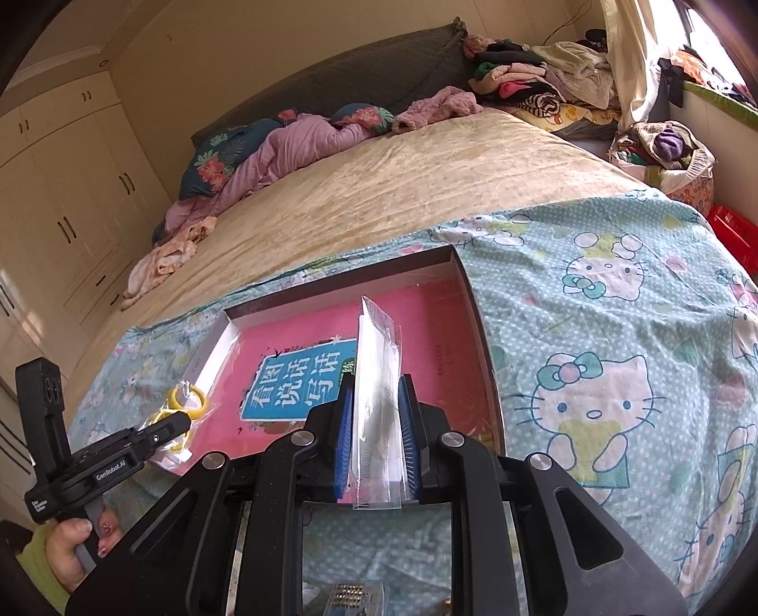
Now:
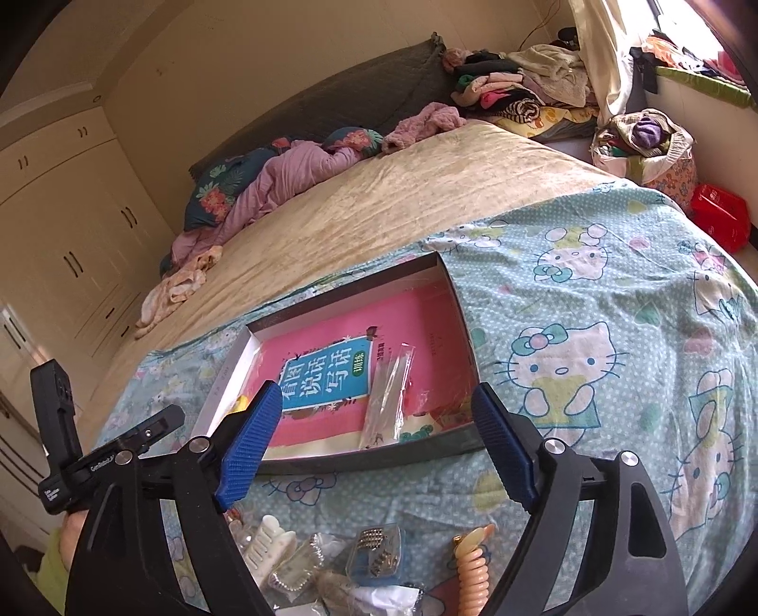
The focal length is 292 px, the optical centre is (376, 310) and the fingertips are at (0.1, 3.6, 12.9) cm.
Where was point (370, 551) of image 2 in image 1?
[347, 610]
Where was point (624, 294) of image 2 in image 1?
[664, 323]
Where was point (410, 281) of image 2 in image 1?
[415, 276]
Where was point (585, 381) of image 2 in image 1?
[619, 429]
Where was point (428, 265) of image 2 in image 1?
[439, 259]
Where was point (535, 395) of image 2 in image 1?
[561, 442]
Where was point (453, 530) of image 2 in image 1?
[445, 592]
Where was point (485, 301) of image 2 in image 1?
[506, 311]
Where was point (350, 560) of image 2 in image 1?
[326, 614]
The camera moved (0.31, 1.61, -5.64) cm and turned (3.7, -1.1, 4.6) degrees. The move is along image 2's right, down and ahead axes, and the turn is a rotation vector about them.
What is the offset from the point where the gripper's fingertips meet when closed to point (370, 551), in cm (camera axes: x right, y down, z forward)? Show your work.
In image 1: (347, 610)
Lens distortion: too large to triangulate
Estimated depth ≈ 13.9 cm
Right of the camera ≈ -0.4 cm
Down from the camera ≈ 15.4 cm
From the fingertips = (right, down, depth) − fingertips = (-0.4, 15.4, 13.9) − (0.1, 3.6, 12.9) = (-0.5, 11.8, 1.0) cm
Between the fingers? no
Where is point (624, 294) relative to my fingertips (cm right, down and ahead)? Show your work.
In image 1: (664, 323)
Lens distortion: too large to triangulate
Estimated depth ≈ 19.3 cm
Right of the camera ≈ 22.6 cm
Down from the camera ≈ -1.5 cm
From the fingertips = (right, down, depth) − fingertips = (22.6, -1.5, 19.3) − (0.1, 3.6, 12.9) = (22.5, -5.1, 6.4) cm
Between the fingers? no
